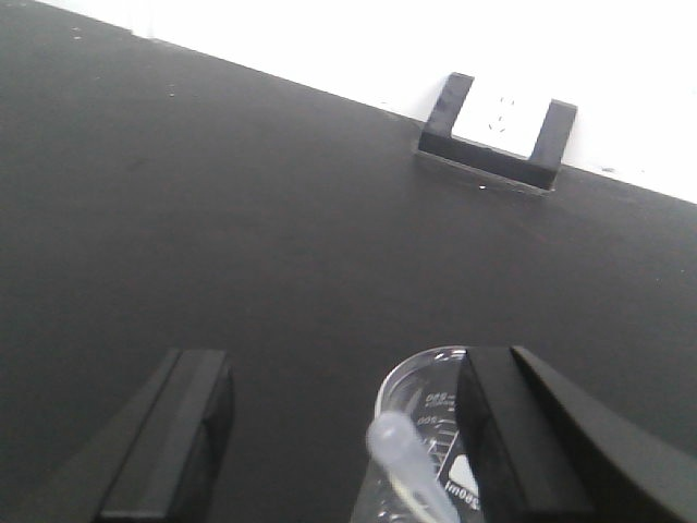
**Question:** distance camera pixel (339, 493)
**Answer:** Approx. 25.1 cm.

**Question:** Tell me the distance from the camera to pixel (632, 481).
**Answer:** Approx. 6.7 cm.

**Question:** Pixel (80, 86) and pixel (31, 314): which is further from the camera?
**Answer:** Pixel (80, 86).

**Question:** the depth at pixel (258, 388)?
**Answer:** Approx. 29.3 cm.

